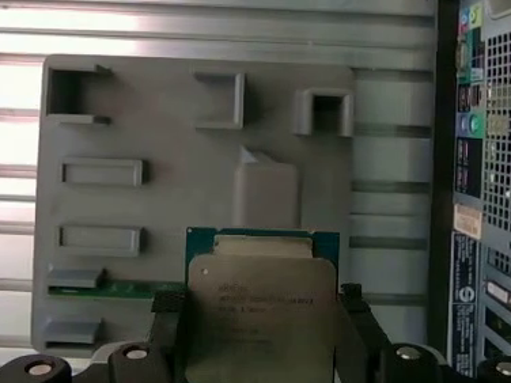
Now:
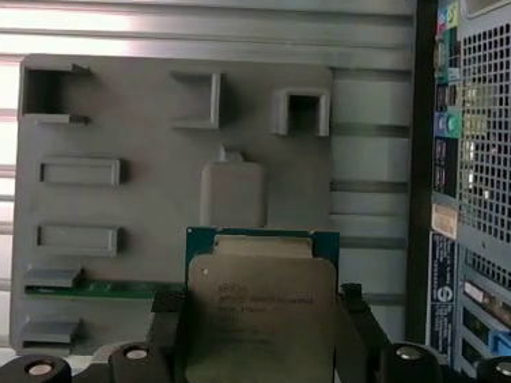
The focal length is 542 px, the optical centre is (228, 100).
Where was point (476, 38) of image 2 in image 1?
[501, 39]
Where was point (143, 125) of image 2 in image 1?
[164, 125]
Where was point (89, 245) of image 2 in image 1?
[111, 245]
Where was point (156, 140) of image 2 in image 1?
[178, 140]
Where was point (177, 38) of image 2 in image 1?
[199, 39]
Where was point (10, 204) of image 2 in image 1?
[31, 204]
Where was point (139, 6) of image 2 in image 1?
[158, 6]
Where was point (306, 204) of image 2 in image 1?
[328, 204]
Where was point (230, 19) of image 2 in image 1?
[251, 20]
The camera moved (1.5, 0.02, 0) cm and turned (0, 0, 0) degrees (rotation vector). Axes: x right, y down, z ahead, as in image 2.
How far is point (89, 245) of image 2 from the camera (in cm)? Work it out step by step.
Same point in image 1: (111, 245)
Lens distortion: small
Without the rotation = (111, 245) rotated by (0, 0, 0) degrees = (111, 245)
Parallax in x = 111 − 89 = 22 px
Pixels from centre = 111 − 228 = -117 px
Depth = (focal length × move right − pixels from centre × move ahead) / parallax = (542 × 1.5 − (-117) × 0) / 22 = (813 − 0) / 22 = 813 / 22 = 37.0 cm
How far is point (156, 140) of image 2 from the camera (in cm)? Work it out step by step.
Same point in image 1: (178, 140)
Lens distortion: small
Without the rotation = (178, 140) rotated by (0, 0, 0) degrees = (178, 140)
Parallax in x = 178 − 156 = 22 px
Pixels from centre = 178 − 228 = -50 px
Depth = (focal length × move right − pixels from centre × move ahead) / parallax = (542 × 1.5 − (-50) × 0) / 22 = (813 − 0) / 22 = 813 / 22 = 37.0 cm
